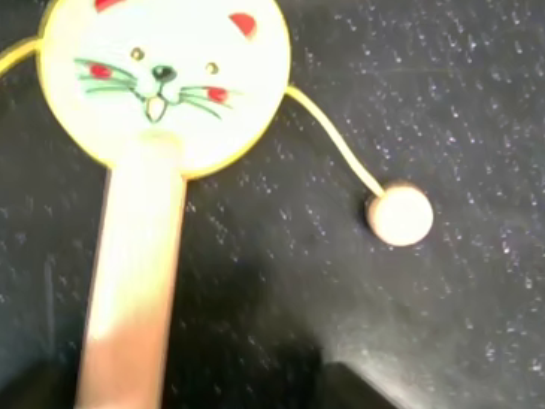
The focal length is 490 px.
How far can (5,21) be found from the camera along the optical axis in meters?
0.102

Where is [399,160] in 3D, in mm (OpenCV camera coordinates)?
(27, -9, 113)

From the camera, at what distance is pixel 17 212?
0.319ft

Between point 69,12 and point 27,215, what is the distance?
0.138 feet

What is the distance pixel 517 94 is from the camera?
120mm

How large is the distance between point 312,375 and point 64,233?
5.9cm

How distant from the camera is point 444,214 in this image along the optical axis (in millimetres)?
113

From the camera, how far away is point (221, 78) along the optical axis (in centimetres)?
9.4

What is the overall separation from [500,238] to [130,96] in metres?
0.084

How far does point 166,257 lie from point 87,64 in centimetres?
3.9

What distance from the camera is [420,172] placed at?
0.113 metres

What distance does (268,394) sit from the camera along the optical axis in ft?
0.329

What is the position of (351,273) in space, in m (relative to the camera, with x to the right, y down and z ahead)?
(0.016, 0.015, 0.107)

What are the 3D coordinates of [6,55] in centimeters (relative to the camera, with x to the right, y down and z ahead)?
(-5.6, -3.1, 9.6)

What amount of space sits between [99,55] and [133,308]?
0.156 feet

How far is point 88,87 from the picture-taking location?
0.291 ft

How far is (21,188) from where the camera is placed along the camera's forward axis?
0.321ft

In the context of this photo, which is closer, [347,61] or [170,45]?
[170,45]

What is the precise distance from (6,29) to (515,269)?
123 mm

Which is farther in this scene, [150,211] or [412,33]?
[412,33]

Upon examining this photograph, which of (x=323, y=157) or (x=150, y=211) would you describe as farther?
(x=323, y=157)
